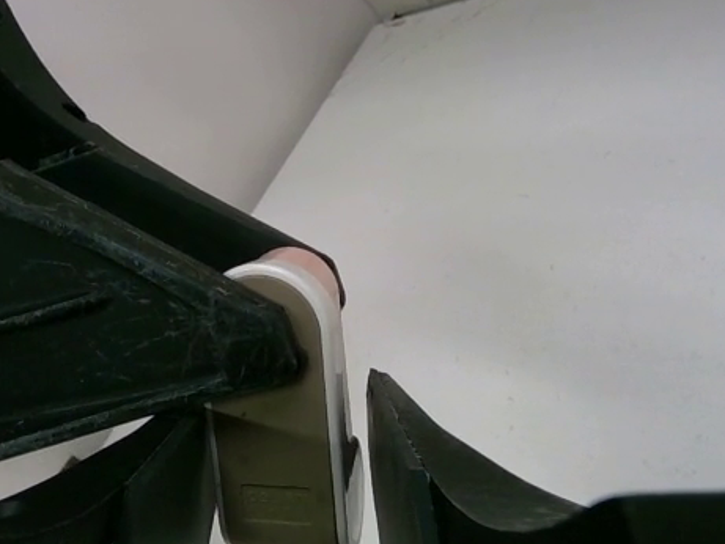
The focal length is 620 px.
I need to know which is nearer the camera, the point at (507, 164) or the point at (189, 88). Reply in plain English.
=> The point at (507, 164), I think.
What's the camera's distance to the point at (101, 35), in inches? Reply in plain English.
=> The point at (101, 35) sits about 27.9 in away.
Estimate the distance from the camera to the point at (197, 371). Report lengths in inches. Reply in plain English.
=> Approximately 4.4 in.
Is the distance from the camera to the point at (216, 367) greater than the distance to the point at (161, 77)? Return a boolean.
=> false
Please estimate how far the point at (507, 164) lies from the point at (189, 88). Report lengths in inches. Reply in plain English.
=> Straight line: 17.3 in.
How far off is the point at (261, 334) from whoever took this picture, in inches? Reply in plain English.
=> The camera is 4.4 in from the point at (261, 334).
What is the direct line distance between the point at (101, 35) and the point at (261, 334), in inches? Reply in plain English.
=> Looks like 28.3 in.
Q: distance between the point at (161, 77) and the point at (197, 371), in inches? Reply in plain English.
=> It's about 28.6 in.
